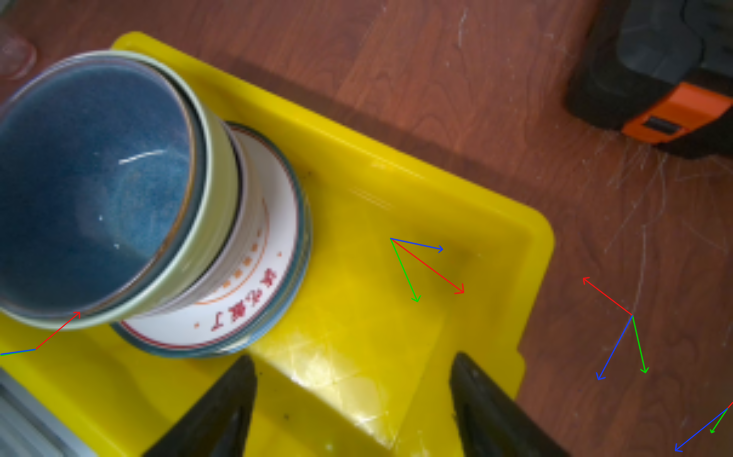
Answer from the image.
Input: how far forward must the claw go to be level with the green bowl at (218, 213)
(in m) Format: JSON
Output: {"estimate_m": 0.075}
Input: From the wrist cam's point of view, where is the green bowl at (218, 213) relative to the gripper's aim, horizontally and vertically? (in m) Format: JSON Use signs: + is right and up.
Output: {"right_m": -0.075, "up_m": 0.025}
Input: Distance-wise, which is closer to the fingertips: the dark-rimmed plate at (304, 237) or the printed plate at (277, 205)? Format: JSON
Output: {"estimate": "dark-rimmed plate"}
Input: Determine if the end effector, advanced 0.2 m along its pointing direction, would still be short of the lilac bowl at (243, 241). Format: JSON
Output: {"estimate": false}
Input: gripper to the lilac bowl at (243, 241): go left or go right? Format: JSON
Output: {"estimate": "left"}
